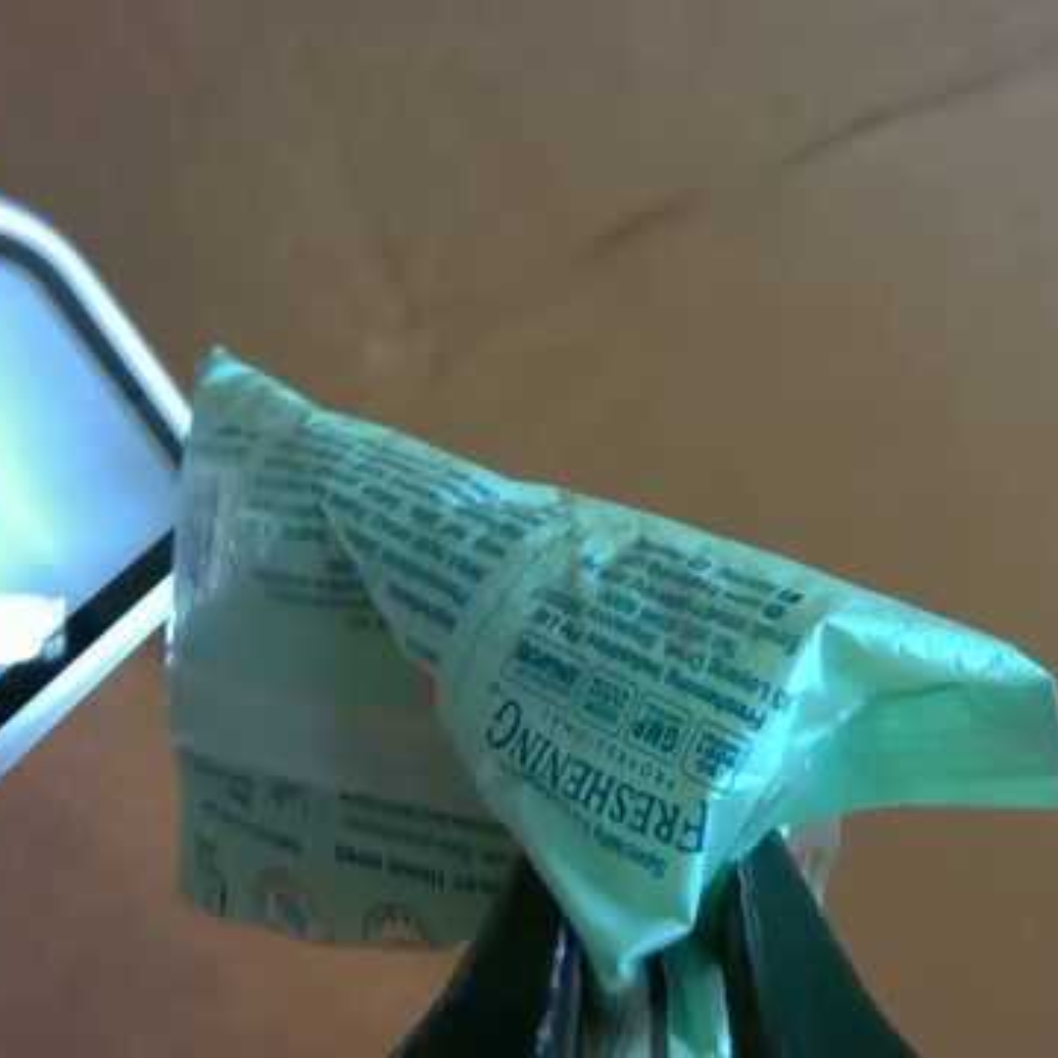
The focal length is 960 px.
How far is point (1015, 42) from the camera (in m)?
0.236
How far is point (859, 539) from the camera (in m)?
0.314
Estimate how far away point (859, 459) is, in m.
0.298
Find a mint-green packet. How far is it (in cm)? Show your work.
Location: (695, 695)
Endpoints: (535, 864), (661, 519)
Size in the image = √((661 − 535)² + (864 − 519)²) = 367 px
Real size ≈ 3.3 cm
Distance = focal length × real size ÷ size in the image = 960 × 3.3 ÷ 367 = 8.6 cm
